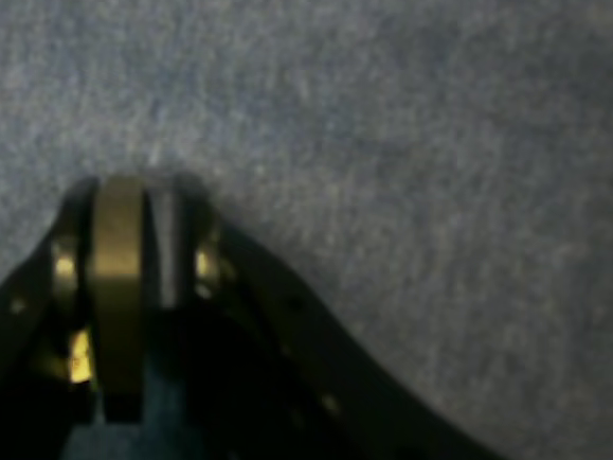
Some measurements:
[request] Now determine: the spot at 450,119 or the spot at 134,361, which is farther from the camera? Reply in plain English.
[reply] Between the spot at 450,119 and the spot at 134,361, the more distant from the lens is the spot at 450,119.
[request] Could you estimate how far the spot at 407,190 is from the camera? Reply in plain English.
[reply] Seen from the camera, the spot at 407,190 lies at a depth of 13.5 centimeters.
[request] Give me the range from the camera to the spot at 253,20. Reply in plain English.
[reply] The spot at 253,20 has a depth from the camera of 13.3 centimeters.
